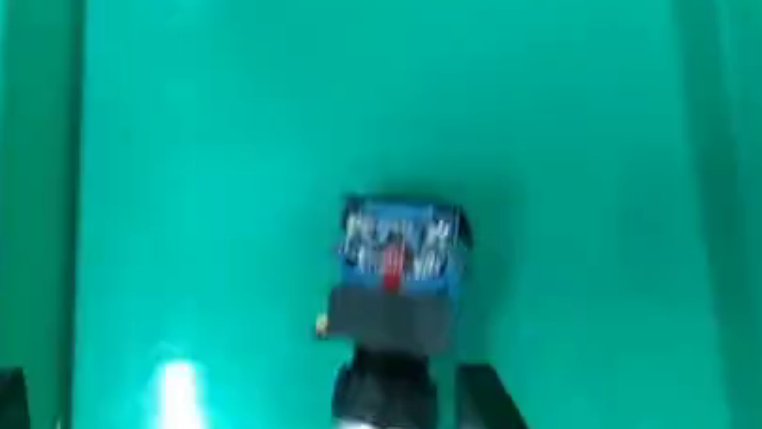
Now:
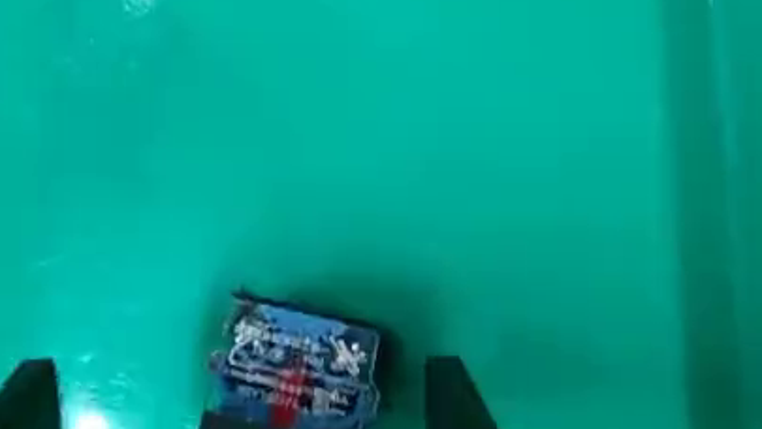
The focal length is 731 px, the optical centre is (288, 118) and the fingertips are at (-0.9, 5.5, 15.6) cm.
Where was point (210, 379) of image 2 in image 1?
[332, 263]
